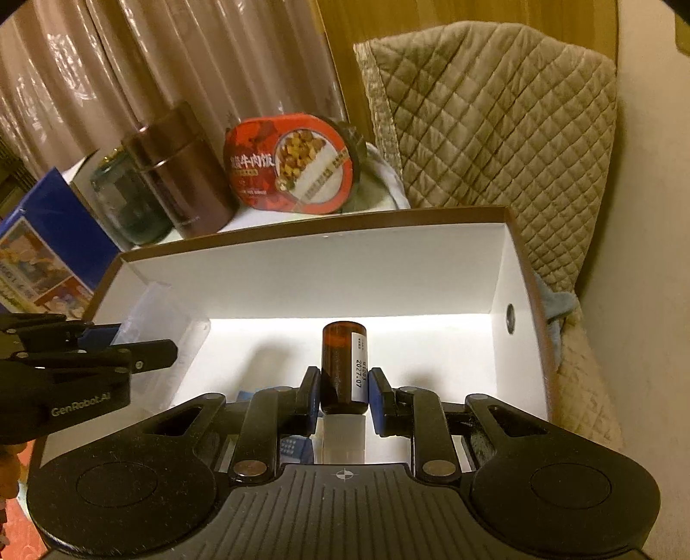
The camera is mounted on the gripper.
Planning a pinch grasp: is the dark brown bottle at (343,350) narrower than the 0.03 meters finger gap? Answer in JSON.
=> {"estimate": true}
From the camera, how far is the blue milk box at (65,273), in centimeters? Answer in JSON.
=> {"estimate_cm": 27.2}
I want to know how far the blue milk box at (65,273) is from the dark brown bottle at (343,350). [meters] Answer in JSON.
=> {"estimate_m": 0.355}
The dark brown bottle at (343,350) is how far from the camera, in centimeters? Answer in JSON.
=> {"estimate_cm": 13.3}
